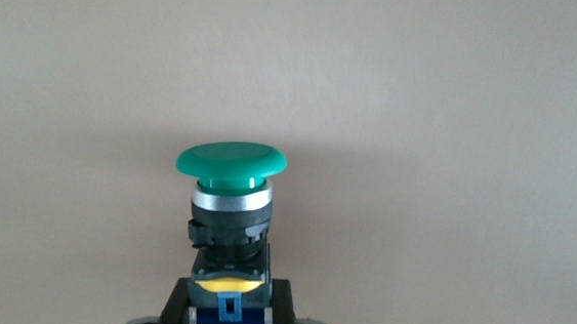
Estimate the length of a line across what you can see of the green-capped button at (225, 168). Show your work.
Actual size ~ 3.9 cm
Edges: (177, 168), (284, 168)
Apparent size = 284 - 177 = 107 px
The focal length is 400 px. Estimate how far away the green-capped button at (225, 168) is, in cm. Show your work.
Depth = focal length * actual size / apparent size = 400 * 3.9 / 107 = 14.6 cm
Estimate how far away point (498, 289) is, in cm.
33.2
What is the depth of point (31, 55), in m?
0.324
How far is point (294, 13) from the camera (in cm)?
31.2
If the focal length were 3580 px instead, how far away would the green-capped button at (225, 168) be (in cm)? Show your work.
Depth = focal length * actual size / apparent size = 3580 * 3.9 / 107 = 130.5 cm
